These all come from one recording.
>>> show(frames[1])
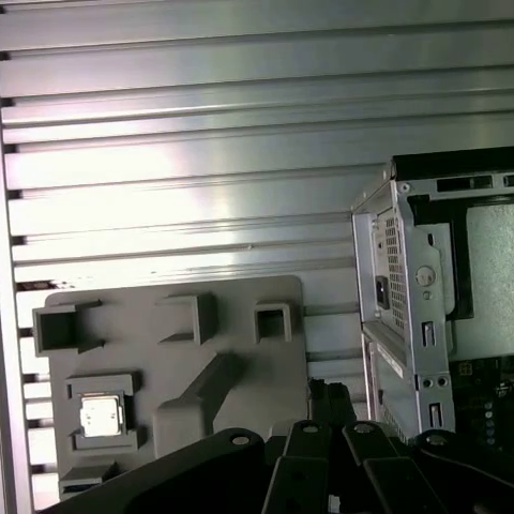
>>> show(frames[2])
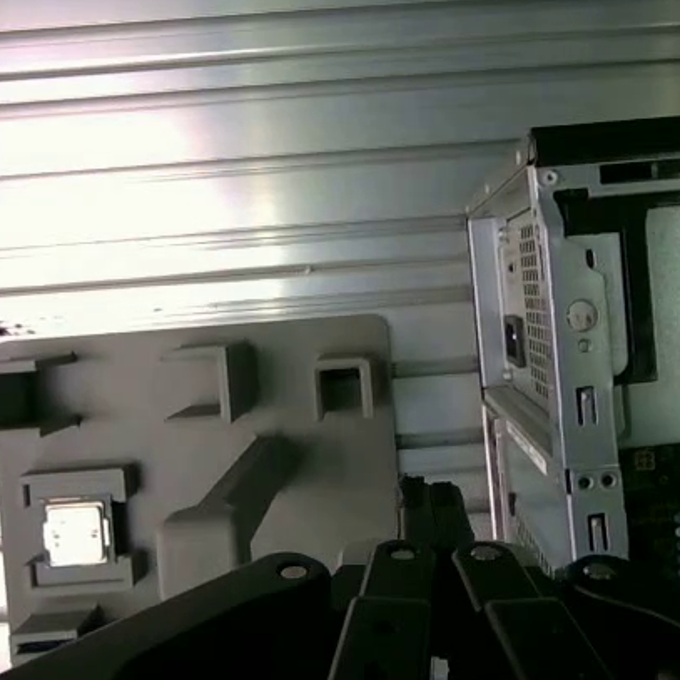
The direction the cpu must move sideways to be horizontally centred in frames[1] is right.
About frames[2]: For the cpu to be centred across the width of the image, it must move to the right.
